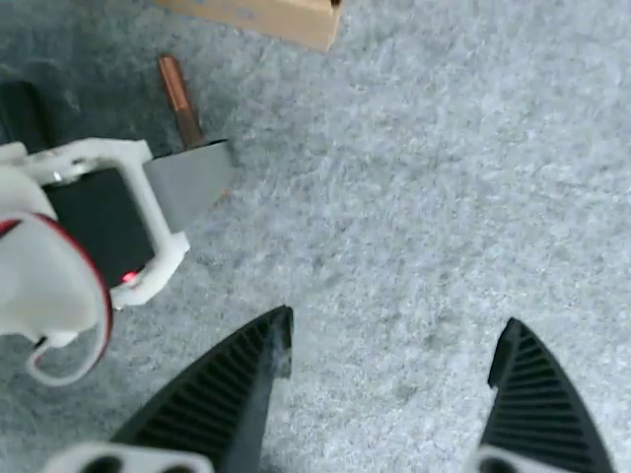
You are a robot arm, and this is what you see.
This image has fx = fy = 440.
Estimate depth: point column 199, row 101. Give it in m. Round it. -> The depth is 0.22 metres.
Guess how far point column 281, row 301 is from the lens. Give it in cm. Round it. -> It's about 24 centimetres away.
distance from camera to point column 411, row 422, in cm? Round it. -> Estimated at 24 centimetres.
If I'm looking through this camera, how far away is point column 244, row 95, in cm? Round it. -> About 22 centimetres from the camera.
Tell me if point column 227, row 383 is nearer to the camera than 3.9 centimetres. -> No
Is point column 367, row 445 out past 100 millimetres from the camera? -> Yes
